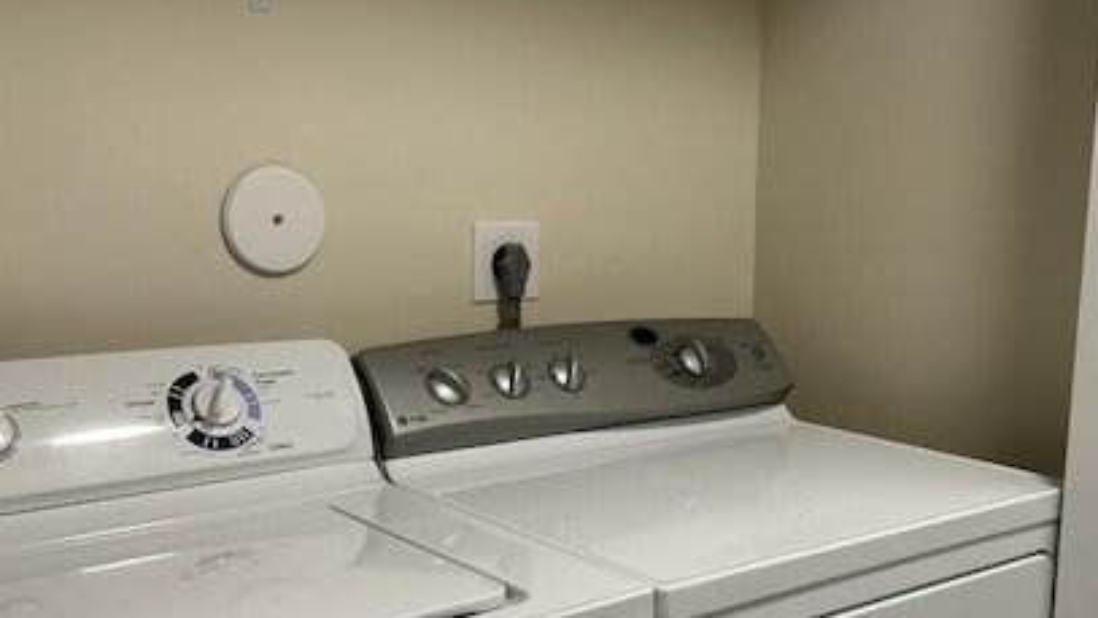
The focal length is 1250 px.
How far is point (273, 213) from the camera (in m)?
1.58
